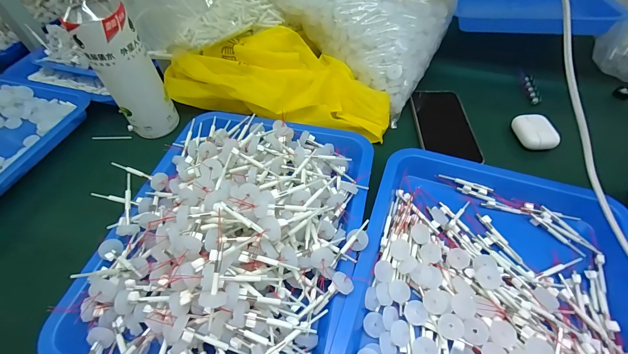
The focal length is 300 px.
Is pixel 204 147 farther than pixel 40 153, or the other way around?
pixel 40 153

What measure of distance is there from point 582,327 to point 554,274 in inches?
1.94

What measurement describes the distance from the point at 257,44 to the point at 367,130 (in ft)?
0.666

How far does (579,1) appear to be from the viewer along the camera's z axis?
0.544 m

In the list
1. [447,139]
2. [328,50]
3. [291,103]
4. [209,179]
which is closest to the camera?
[209,179]

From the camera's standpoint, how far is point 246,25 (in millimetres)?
444

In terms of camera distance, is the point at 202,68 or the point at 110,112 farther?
the point at 110,112

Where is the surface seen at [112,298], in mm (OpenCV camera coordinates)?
(-182, 109, 274)

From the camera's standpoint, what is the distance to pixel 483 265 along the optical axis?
301 millimetres

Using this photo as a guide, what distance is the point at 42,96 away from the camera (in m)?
0.490

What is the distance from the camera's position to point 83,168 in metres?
0.443

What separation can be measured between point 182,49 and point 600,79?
26.90 inches

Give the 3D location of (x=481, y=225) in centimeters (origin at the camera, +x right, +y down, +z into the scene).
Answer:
(19.2, 5.5, 34.6)

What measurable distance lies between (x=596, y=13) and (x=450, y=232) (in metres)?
0.487

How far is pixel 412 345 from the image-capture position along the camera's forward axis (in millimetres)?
273

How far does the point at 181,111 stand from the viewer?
49.0 centimetres

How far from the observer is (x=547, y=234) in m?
0.337

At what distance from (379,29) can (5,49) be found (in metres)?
0.703

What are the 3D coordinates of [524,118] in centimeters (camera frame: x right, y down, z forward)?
(29.7, -8.3, 42.6)

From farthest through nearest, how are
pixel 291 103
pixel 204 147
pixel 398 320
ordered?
1. pixel 291 103
2. pixel 204 147
3. pixel 398 320

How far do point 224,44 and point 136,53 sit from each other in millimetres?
120

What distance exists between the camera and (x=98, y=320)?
0.932 ft

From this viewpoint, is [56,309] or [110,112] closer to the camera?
[56,309]
